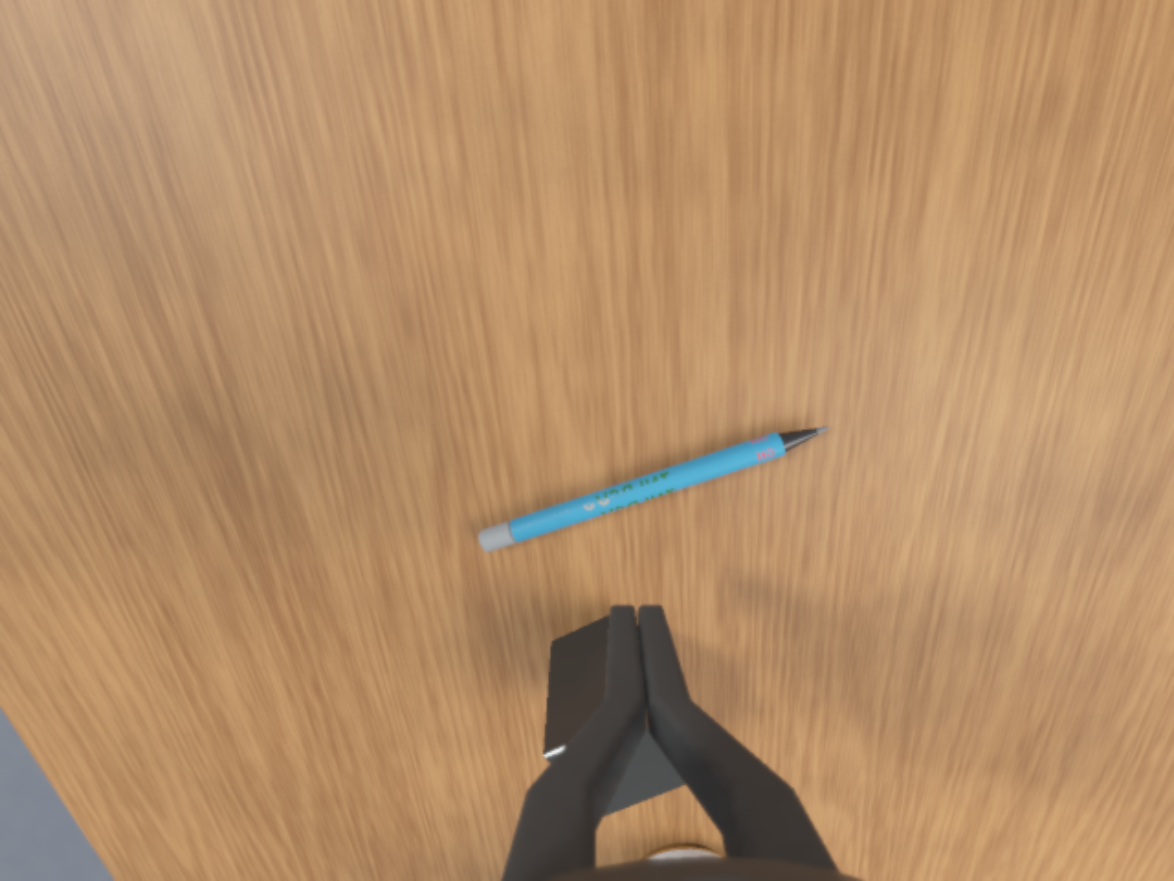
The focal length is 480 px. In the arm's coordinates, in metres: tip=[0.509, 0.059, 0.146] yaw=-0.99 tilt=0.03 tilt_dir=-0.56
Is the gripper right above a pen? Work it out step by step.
Pen: pixel (644, 489)
Going straight down, the gripper lands at: (620, 526)
Gap right in the picture ≈ 0.007 m
Gap up in the picture ≈ 0.017 m
Picture right, in the arm's axes = (cos(yaw), sin(yaw)) = (cos(-0.99), sin(-0.99)) = (0.549, -0.836)
Picture up, in the arm's axes = (-sin(yaw), cos(yaw)) = (0.836, 0.549)
Move = gap right × picture right + gap up × picture up = 0.007 × (0.549, -0.836) + 0.017 × (0.836, 0.549) = (0.018, 0.003) m
New position = tip + move = (0.509, 0.059) + (0.018, 0.003) = (0.527, 0.062) m
Length of the move = √(0.018² + 0.003²) = 0.018 m
Lined up (within 0.02 m)? 0.018 < 0.02, so yes
